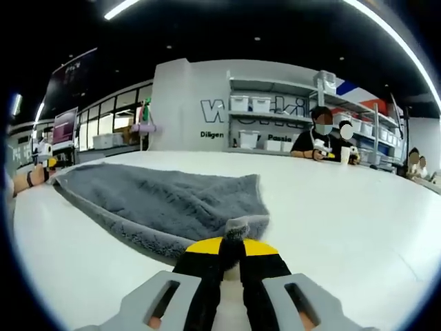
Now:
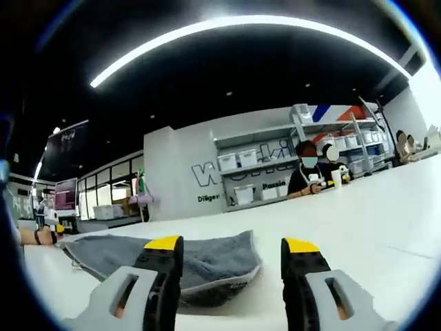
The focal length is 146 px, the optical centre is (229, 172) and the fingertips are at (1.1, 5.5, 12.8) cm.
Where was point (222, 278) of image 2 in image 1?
[222, 226]
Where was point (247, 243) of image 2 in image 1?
[252, 188]
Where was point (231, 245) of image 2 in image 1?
[234, 188]
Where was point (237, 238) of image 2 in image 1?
[242, 180]
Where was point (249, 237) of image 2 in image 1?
[254, 183]
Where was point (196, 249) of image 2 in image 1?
[195, 185]
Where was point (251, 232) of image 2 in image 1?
[257, 177]
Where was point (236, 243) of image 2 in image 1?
[240, 186]
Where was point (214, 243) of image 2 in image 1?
[215, 181]
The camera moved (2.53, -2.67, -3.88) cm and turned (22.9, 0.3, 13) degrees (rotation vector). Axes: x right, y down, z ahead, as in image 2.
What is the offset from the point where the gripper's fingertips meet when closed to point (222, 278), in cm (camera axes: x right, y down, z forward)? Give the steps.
Match in image 1: (222, 226)
Lens distortion: too large to triangulate
Estimated depth ≈ 17.0 cm
Right of the camera ≈ -1.1 cm
Down from the camera ≈ 15.3 cm
From the fingertips = (right, down, depth) − fingertips = (-1.1, 15.3, 17.0) − (1.1, 5.5, 12.8) = (-2.2, 9.8, 4.2) cm
Between the fingers? no
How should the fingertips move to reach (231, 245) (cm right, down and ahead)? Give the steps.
Match in image 1: (234, 188)
Lens distortion: small
With the camera's turn undone = (234, 188) rotated by (-22.9, -0.3, -13) degrees = (245, 251)
Disparity in x = 245 − 231 = 14 px
Pixels from centre = 245 − 229 = 16 px
Depth = (focal length × move right − pixels from centre × move ahead) ÷ disparity = (146 × 2.53 − 16 × (-3.88)) ÷ 14 = (369.38 − (-62.08)) ÷ 14 = 431.46 ÷ 14 = 30.8 cm
Right of the camera ≈ 0.4 cm
Down from the camera ≈ 17.0 cm
From the fingertips = (right, down, depth) − fingertips = (0.4, 17.0, 30.8) − (1.1, 5.5, 12.8) = (-0.7, 11.5, 18.0) cm
Between the fingers? no
